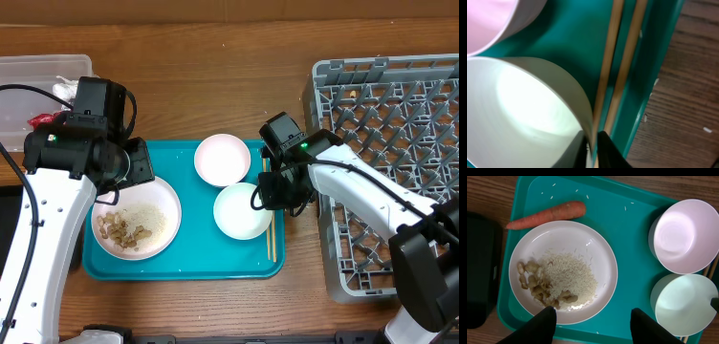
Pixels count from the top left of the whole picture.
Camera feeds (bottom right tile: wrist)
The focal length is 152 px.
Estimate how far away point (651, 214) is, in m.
0.276
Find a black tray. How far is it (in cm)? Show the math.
Location: (467, 269)
Edge pixels: (473, 212), (473, 328)
Size in the image = 328 - 212 = 116 px
Physical size ≈ 19.0 cm
Depth = focal length * physical size / size in the image = 152 * 19.0 / 116 = 24.9 cm
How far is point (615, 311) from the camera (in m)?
0.306
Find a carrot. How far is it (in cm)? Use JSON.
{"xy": [548, 214], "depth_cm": 23.4}
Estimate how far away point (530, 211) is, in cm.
25.5
